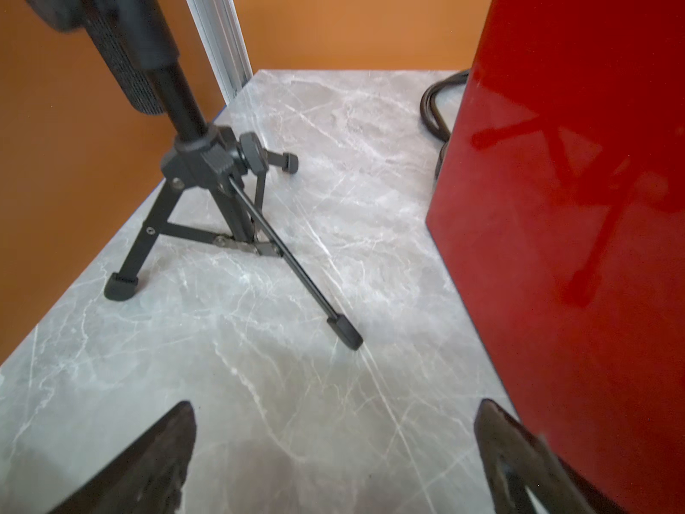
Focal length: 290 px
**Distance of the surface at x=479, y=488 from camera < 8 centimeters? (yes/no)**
no

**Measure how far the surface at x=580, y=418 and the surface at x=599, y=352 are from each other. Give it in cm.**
2.8 centimeters

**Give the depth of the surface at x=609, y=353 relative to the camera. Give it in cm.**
9.2 centimeters

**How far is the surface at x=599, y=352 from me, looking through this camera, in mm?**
95 millimeters

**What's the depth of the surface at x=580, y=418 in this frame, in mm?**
106 millimeters

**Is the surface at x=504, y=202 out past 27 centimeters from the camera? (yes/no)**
no

